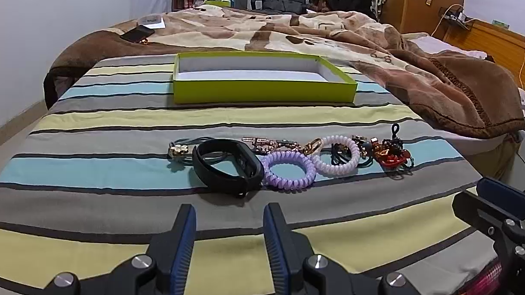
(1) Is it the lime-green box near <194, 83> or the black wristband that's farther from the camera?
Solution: the lime-green box
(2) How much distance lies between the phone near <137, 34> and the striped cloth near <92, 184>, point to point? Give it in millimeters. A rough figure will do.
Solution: approximately 893 mm
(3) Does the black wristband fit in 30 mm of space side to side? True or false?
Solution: false
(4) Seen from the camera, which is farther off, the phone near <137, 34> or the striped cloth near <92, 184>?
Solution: the phone
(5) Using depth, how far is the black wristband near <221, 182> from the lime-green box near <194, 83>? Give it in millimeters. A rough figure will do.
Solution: approximately 175 mm
